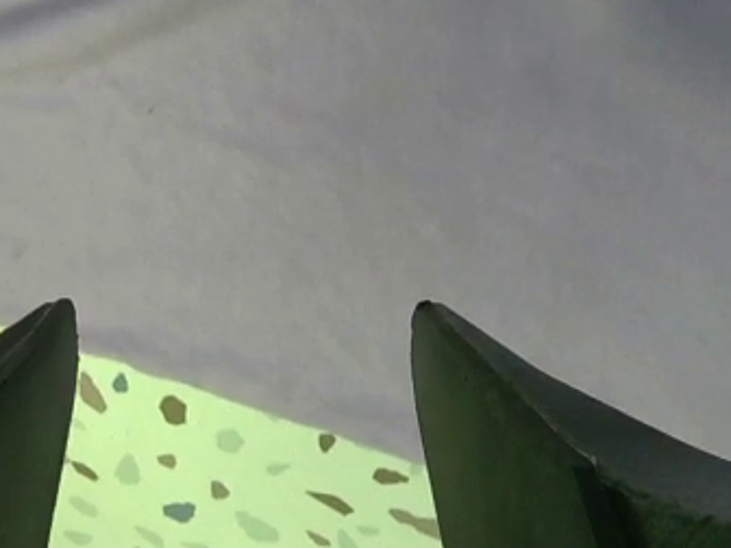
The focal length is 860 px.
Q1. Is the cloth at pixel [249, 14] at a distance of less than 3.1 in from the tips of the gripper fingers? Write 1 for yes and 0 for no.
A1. 0

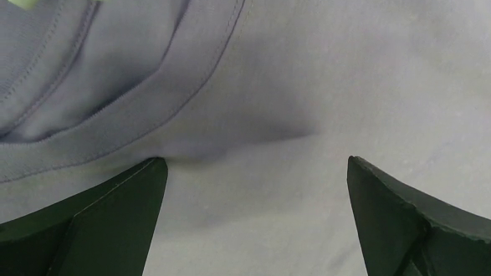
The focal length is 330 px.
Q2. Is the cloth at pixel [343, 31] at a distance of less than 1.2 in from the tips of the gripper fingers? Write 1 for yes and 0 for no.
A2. 0

